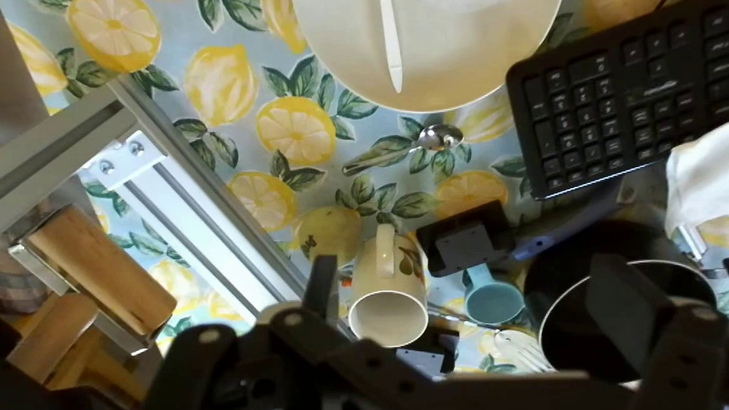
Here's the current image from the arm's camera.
[request] Check if the teal cup is closer to camera than the point at column 162, row 177. (Y/N)
[reply] N
[request] Can you see a mug? (Y/N)
[reply] Y
[request] Between the point at column 387, row 137 and the point at column 438, row 47, what's the distance? Report lengths in cm.
[reply] The actual distance between the point at column 387, row 137 and the point at column 438, row 47 is close to 10.1 cm.
